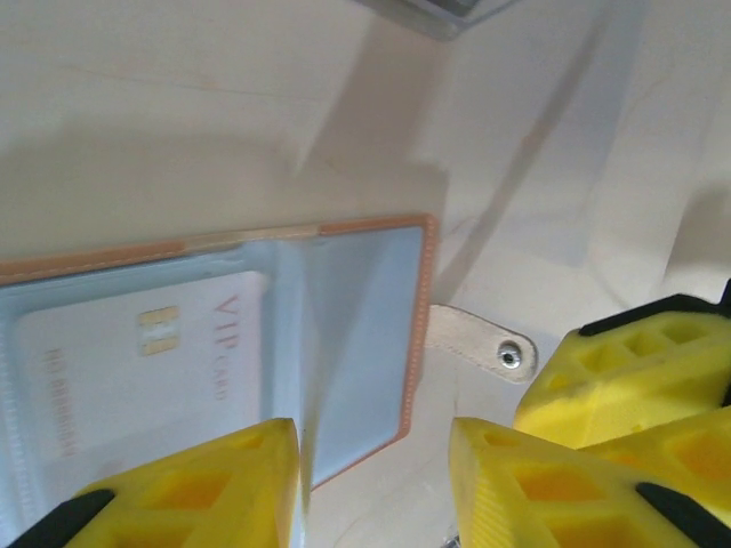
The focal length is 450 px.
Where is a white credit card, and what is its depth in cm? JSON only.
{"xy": [138, 377], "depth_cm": 10.8}
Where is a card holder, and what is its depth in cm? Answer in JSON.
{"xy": [143, 353], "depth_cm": 10.7}
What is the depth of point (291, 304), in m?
0.136
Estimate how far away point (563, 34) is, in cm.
21.3
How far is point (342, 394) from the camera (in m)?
0.164
